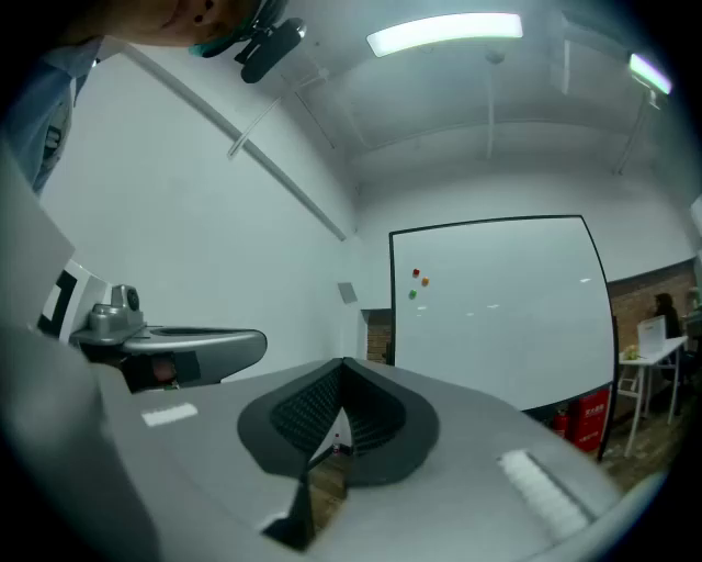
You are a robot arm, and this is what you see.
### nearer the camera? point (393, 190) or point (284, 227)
point (284, 227)

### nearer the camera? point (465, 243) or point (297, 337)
point (465, 243)

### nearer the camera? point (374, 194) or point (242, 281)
point (242, 281)

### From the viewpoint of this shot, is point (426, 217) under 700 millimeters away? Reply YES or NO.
NO

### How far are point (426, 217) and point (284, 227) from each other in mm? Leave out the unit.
1334

